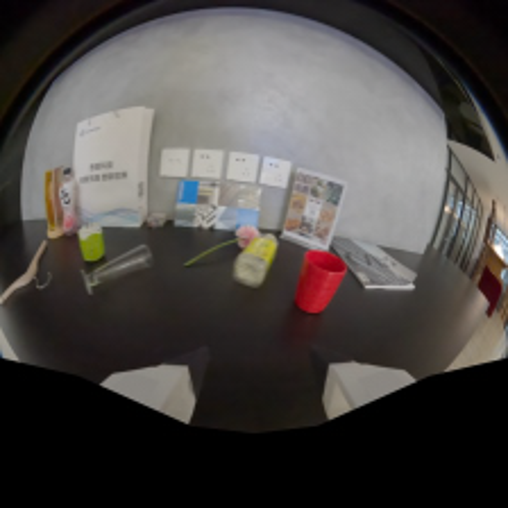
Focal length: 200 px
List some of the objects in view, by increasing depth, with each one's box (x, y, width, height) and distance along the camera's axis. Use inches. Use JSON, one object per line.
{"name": "red cup", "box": [295, 249, 52, 64], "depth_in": 10.9}
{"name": "green cup", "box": [77, 222, 27, 39], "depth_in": 12.2}
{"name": "clear glass vase", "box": [82, 245, 72, 50], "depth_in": 13.4}
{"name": "yellow bottle", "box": [234, 234, 43, 54], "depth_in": 13.5}
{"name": "white paper bag", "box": [75, 107, 79, 120], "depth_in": 14.2}
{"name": "pink flower", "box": [236, 225, 25, 24], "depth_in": 18.9}
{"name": "white wall socket", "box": [161, 147, 29, 30], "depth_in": 19.6}
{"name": "magazine", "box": [331, 236, 86, 54], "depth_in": 20.0}
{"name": "white wall socket", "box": [193, 150, 32, 29], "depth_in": 20.4}
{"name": "magazine", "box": [281, 168, 66, 81], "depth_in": 20.5}
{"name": "white wall socket", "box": [227, 152, 34, 32], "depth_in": 20.9}
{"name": "white wall socket", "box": [261, 156, 32, 32], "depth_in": 21.7}
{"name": "magazine", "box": [175, 179, 86, 52], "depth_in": 22.0}

